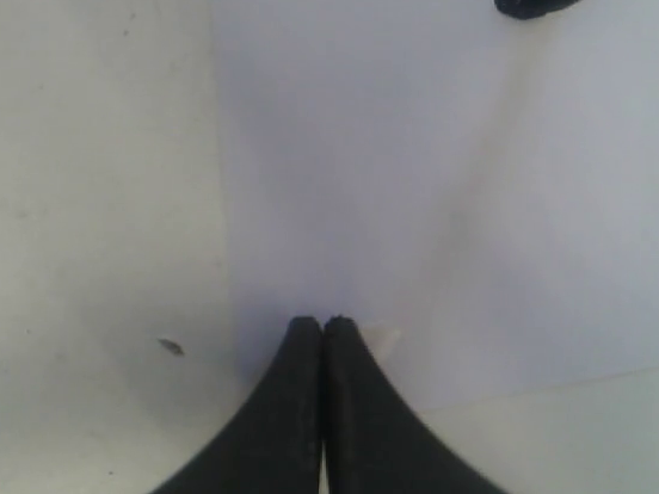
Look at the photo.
Can you tell how far point [394, 209] is from the camera?
Answer: roughly 0.132m
depth of point [303, 317]
Answer: roughly 0.115m
How far is point [394, 209] away from point [219, 489]?
Answer: roughly 0.080m
